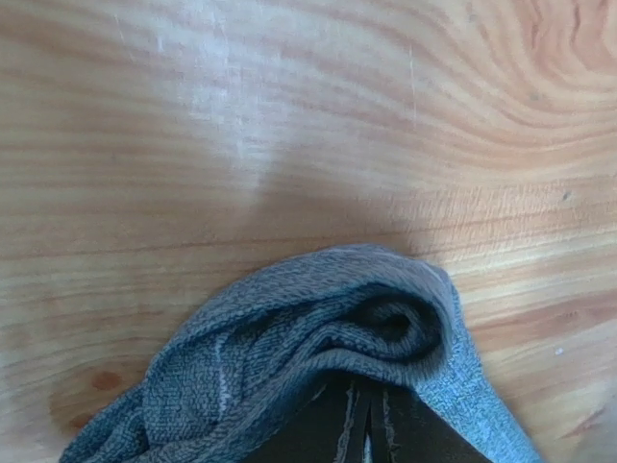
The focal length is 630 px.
how far to the cloth seen at (348, 309) from the fingertips
Use millimetres. Roughly is fine. Just the number. 19
